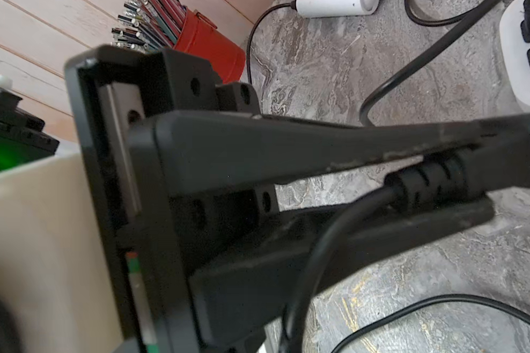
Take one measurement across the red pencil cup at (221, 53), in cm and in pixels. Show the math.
Physical size ≈ 10.8 cm
Opposite edges: (182, 28), (243, 68)
Size in the image = √((243 - 182)² + (68 - 28)²) = 73 px
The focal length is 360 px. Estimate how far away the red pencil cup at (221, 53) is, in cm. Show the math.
Depth = focal length × physical size / size in the image = 360 × 10.8 / 73 = 53.3 cm
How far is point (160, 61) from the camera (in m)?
0.096
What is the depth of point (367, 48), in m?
0.405
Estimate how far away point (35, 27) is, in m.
0.577
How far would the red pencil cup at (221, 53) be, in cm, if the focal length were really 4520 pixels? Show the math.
Depth = focal length × physical size / size in the image = 4520 × 10.8 / 73 = 668.7 cm
